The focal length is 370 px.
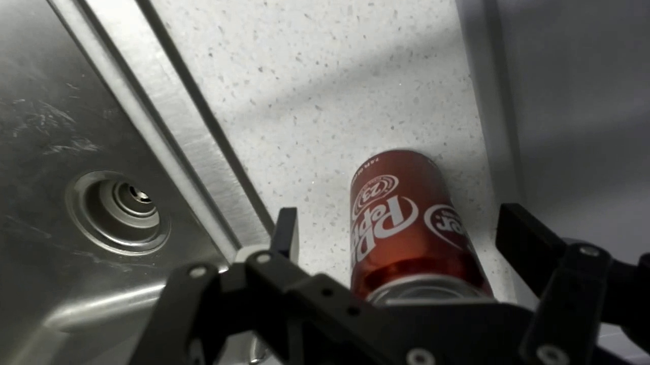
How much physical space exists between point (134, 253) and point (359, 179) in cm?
36.5

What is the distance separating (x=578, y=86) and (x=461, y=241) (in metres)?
0.114

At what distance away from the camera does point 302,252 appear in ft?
0.862

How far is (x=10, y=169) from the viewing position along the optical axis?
395 millimetres

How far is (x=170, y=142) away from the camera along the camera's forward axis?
0.224 meters

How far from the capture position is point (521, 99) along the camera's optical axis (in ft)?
0.647

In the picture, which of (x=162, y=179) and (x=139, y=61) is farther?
(x=162, y=179)

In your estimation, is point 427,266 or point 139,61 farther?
point 139,61

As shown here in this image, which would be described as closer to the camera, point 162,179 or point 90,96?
point 90,96

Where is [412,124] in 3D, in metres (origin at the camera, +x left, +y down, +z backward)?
(-0.048, -0.030, -0.211)

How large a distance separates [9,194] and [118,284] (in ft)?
0.508

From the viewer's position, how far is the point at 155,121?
217mm

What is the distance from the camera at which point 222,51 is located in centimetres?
19.6

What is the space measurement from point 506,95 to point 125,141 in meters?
0.348

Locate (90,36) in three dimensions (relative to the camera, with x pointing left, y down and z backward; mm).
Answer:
(126, -75, -196)

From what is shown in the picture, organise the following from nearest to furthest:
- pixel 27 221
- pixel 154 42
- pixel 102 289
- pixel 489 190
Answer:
pixel 154 42 → pixel 489 190 → pixel 27 221 → pixel 102 289

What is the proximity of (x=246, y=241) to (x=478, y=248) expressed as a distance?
0.159 metres

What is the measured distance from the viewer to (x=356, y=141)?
0.715ft

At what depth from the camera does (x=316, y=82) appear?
0.202m

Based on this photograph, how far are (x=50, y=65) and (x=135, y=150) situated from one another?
0.333ft

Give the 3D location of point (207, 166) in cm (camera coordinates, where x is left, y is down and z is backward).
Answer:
(7.4, -0.7, -22.6)

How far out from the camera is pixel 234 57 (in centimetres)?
19.7

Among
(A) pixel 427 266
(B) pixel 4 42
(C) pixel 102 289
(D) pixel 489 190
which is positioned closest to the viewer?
(A) pixel 427 266
